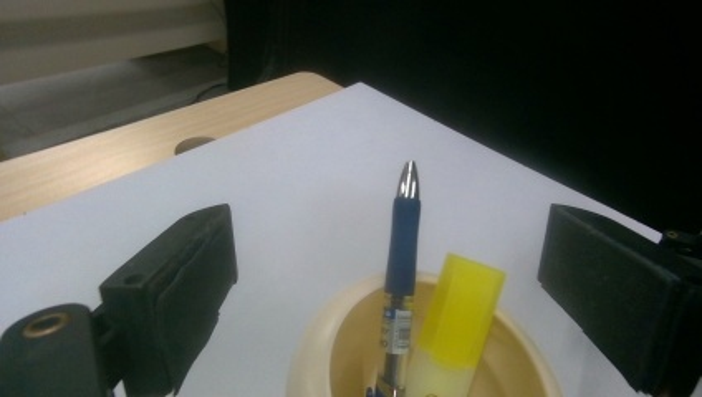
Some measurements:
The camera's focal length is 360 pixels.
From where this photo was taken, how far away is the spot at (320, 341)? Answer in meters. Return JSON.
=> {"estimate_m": 0.13}
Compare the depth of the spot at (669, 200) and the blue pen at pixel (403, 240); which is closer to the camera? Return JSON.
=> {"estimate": "blue pen at pixel (403, 240)"}
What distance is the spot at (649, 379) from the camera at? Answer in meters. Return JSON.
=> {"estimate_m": 0.07}
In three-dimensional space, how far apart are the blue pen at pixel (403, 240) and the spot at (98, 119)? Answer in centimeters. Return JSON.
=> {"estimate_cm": 170}
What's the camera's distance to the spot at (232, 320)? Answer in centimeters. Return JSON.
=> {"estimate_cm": 23}
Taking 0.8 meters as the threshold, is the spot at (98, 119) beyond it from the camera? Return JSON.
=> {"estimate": true}
